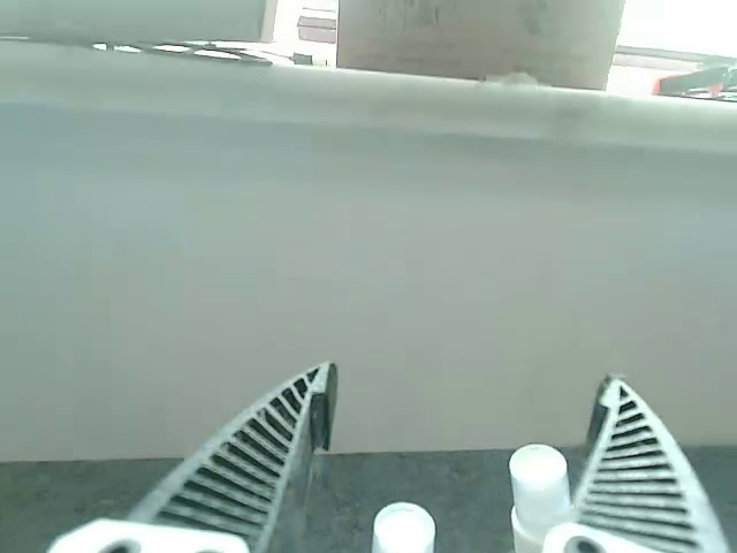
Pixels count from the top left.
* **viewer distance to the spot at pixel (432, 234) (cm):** 34
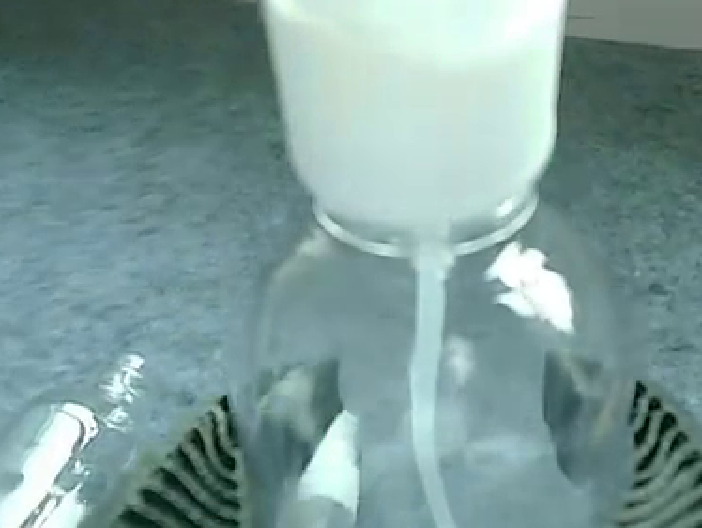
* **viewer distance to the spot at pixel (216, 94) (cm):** 45
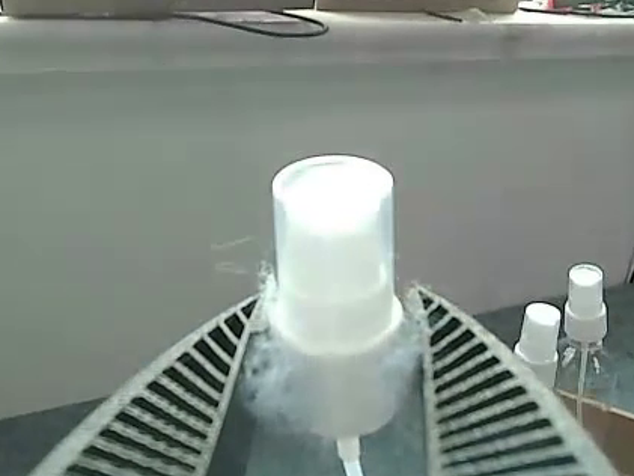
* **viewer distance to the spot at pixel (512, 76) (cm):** 57
